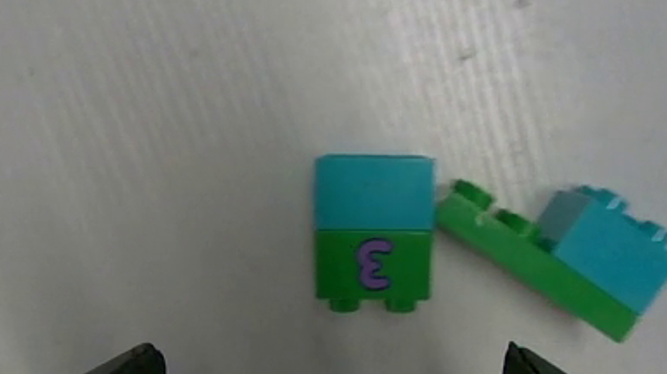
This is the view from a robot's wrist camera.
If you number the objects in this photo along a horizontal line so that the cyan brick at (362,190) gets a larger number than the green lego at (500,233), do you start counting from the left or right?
right
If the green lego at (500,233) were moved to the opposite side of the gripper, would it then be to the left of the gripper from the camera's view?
yes
